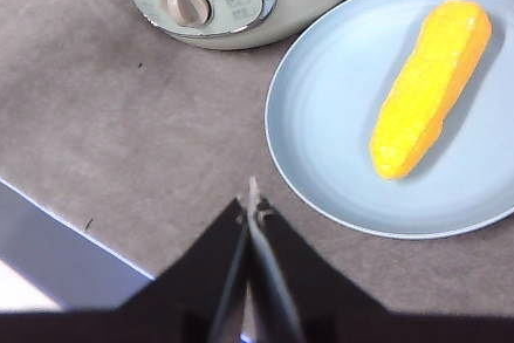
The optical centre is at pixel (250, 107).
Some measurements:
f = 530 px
Input: Where in 3D space is the yellow corn, relative to the camera? Use the camera axes x right, y down, z forward and give the answer in centimeters.
Output: (13.1, -4.8, 33.9)
Input: What is the 3D position of the knob relative to the camera, given as x, y, z in centimeters with axes x right, y down, z forward?
Output: (-4.9, -7.6, 38.3)
